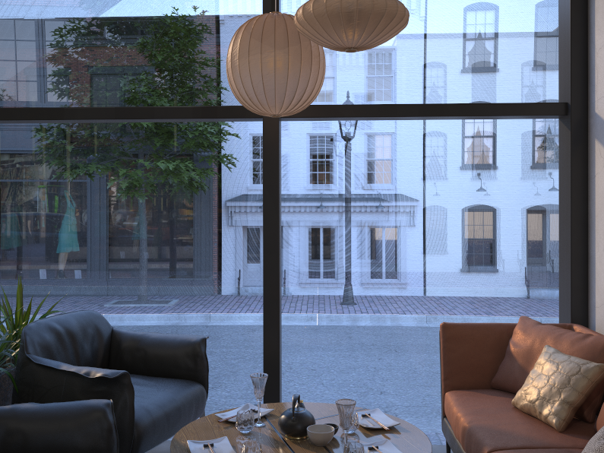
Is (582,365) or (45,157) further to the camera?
(45,157)

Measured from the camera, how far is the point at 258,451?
2.56 meters

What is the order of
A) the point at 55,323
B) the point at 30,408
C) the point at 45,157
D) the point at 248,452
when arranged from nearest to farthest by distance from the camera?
1. the point at 248,452
2. the point at 30,408
3. the point at 55,323
4. the point at 45,157

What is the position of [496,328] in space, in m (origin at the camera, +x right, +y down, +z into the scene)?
(1.12, 0.59, 3.92)

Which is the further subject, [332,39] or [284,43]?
[284,43]

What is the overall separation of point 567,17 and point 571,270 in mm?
1504

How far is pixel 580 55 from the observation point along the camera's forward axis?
398 cm

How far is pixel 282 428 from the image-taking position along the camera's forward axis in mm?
2888

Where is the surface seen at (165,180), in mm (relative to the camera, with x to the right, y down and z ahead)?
(-872, -293, 4265)

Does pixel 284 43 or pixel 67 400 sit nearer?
pixel 284 43

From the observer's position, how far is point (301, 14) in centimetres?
264

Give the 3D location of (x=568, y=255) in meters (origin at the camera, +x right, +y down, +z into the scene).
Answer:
(1.58, 0.17, 4.05)

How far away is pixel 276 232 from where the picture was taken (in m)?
4.06

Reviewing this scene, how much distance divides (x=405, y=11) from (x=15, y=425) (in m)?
2.27

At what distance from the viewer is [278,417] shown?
3188 mm

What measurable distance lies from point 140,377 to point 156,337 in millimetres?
264

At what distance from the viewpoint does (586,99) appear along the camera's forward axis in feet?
13.1

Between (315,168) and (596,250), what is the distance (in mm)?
1705

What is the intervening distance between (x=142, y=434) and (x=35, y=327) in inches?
32.7

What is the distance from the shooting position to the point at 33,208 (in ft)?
14.1

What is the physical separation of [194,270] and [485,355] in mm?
1828

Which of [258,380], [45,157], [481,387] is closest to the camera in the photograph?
[258,380]

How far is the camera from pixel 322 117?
4078 mm
